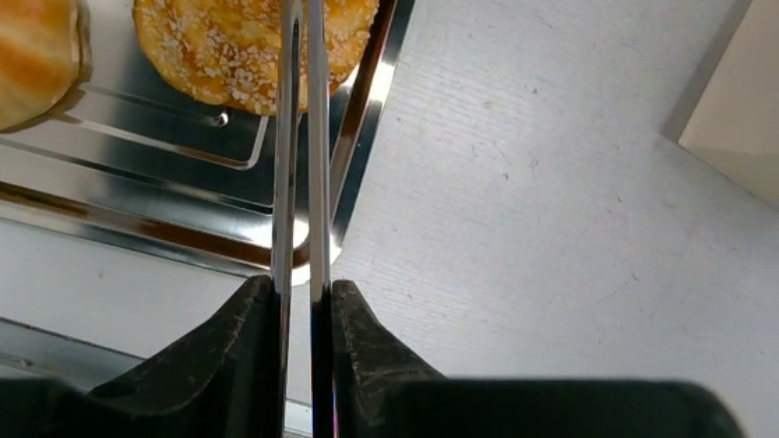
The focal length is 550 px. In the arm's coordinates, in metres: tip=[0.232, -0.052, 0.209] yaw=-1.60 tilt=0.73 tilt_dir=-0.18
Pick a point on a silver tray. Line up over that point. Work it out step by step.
Silver tray: at (144, 169)
Spot straight below the gripper: (274, 203)
Offset right in the picture ≈ -0.079 m
Offset up in the picture ≈ 0.022 m
Picture right, in the arm's axes = (cos(yaw), sin(yaw)) = (cos(-1.60), sin(-1.60)) = (-0.029, -1.000)
Picture up, in the arm's axes = (-sin(yaw), cos(yaw)) = (1.000, -0.029)
Move = offset right × picture right + offset up × picture up = -0.079 × (-0.029, -1.000) + 0.022 × (1.000, -0.029) = (0.024, 0.078) m
Goal = tip + move = (0.232, -0.052) + (0.024, 0.078) = (0.256, 0.026) m
Distance to move = √(0.024² + 0.078²) = 0.082 m
Lined up to begin with (within 0.02 m)? 0.082 ≥ 0.02, so no
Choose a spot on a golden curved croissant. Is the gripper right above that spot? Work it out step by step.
Golden curved croissant: at (14, 67)
Spot straight below the gripper: (274, 203)
Offset right in the picture ≈ -0.133 m
Offset up in the picture ≈ 0.077 m
Picture right, in the arm's axes = (cos(yaw), sin(yaw)) = (cos(-1.60), sin(-1.60)) = (-0.029, -1.000)
Picture up, in the arm's axes = (-sin(yaw), cos(yaw)) = (1.000, -0.029)
Move = offset right × picture right + offset up × picture up = -0.133 × (-0.029, -1.000) + 0.077 × (1.000, -0.029) = (0.081, 0.131) m
Goal = tip + move = (0.232, -0.052) + (0.081, 0.131) = (0.313, 0.079) m
Distance to move = √(0.081² + 0.131²) = 0.154 m
Lined up (within 0.02 m)? 0.154 ≥ 0.02, so no
